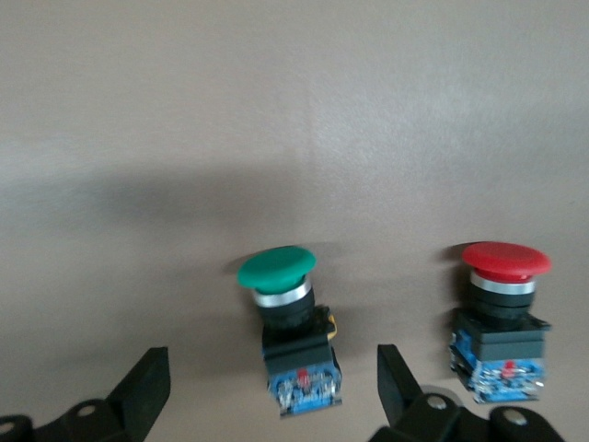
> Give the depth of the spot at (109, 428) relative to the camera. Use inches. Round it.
4
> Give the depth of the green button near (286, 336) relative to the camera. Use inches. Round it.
7
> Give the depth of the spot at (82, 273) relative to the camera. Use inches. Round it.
7
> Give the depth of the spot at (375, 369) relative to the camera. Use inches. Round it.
8
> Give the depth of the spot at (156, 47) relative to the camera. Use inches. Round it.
7
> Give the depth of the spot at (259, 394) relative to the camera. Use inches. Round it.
8
